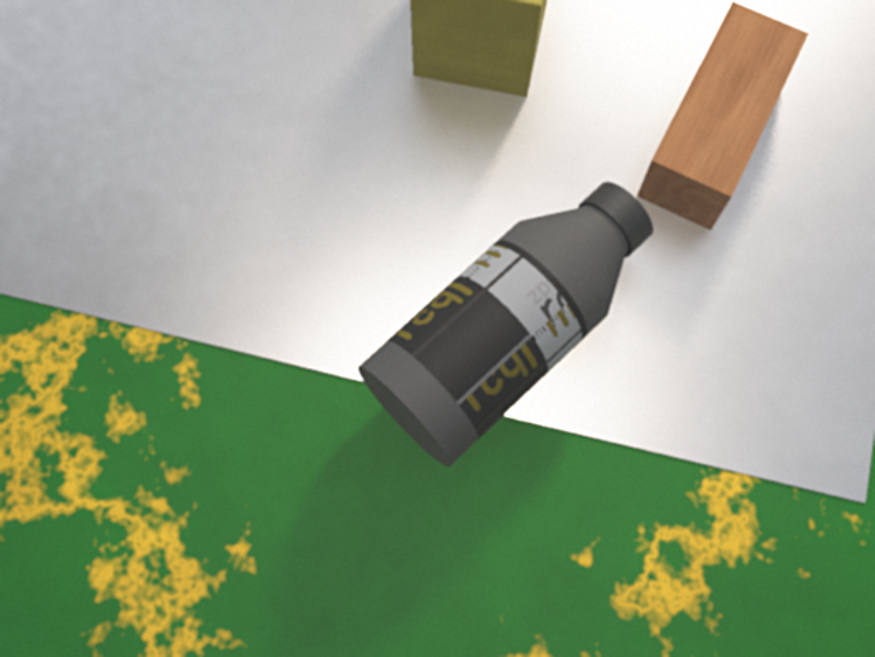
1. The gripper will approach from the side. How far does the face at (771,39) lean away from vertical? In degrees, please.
~90°
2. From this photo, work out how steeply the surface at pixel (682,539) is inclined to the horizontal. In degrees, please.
~0°
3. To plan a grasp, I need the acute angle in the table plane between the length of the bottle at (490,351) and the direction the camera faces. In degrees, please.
~46°
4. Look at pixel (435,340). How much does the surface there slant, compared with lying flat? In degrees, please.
~19°
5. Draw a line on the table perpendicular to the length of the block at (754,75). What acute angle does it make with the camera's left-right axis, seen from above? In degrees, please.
~27°
